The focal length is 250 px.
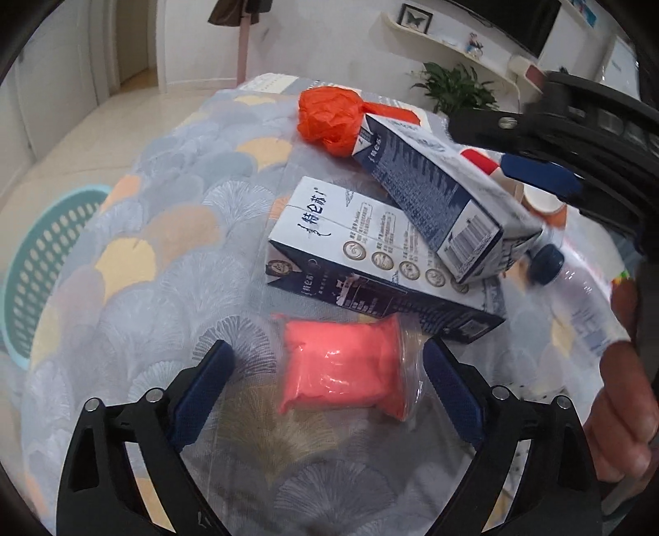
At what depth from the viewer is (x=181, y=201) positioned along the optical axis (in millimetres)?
156

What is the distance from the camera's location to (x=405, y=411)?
0.104 metres

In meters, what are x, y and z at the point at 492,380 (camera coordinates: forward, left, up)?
(0.133, -0.108, -0.072)

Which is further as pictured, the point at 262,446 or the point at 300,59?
the point at 300,59

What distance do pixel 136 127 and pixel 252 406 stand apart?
147.8cm

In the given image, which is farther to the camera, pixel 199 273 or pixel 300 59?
pixel 300 59

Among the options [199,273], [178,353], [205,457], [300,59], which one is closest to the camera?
[205,457]

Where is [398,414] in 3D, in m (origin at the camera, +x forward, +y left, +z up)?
(0.101, -0.031, -0.065)

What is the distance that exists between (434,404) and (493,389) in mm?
62

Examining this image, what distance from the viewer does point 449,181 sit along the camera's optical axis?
107mm

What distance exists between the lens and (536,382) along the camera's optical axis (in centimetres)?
13.8

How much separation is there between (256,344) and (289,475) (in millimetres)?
68

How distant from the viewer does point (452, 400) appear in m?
0.079

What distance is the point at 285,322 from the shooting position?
0.128m

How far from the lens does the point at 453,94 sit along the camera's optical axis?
3.247 feet

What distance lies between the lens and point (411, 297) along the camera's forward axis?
11.6 centimetres

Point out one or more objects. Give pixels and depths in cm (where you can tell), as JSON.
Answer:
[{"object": "tablecloth", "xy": [173, 256], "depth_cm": 13.3}, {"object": "teal basket", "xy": [37, 264]}, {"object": "crumpled orange bag", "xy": [329, 115], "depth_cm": 18.8}, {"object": "pink packet", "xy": [341, 366], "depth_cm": 10.1}, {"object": "flat milk carton", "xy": [370, 264], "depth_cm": 11.4}]

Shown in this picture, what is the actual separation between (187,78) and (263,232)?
5.951 ft
